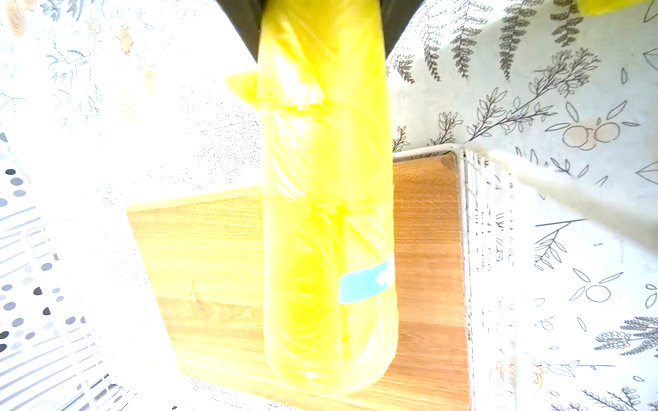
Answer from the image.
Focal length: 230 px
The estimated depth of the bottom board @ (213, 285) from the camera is 21.0 cm.
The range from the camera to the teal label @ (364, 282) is 7.7 cm.
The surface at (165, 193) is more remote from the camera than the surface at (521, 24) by 11.7 cm.
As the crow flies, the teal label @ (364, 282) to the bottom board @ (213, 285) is 18.1 cm.
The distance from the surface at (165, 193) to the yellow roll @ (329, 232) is 21.8 cm.
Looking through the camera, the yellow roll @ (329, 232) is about 7.1 cm away.
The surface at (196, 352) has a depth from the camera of 24.3 cm.
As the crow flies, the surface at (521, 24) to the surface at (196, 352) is 34.6 cm.
